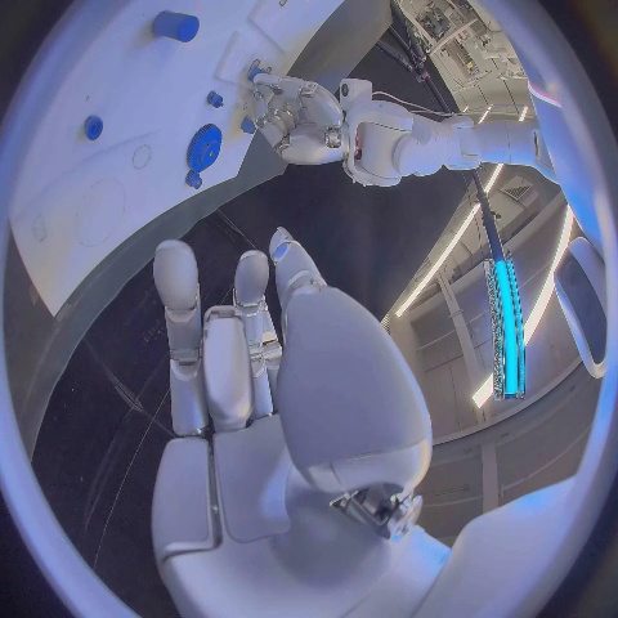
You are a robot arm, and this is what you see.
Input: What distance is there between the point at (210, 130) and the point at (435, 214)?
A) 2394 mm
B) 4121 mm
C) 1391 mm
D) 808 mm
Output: C) 1391 mm
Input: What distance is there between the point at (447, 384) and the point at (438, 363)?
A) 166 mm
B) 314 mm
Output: B) 314 mm
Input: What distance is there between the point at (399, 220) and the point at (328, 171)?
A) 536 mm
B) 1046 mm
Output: A) 536 mm
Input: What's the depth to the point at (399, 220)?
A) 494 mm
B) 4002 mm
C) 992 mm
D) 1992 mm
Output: C) 992 mm
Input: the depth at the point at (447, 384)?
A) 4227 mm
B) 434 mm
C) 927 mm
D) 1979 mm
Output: D) 1979 mm
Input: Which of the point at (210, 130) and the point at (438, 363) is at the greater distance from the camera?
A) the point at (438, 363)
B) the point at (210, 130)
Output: A) the point at (438, 363)
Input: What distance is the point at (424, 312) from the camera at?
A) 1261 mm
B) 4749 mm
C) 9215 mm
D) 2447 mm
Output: D) 2447 mm
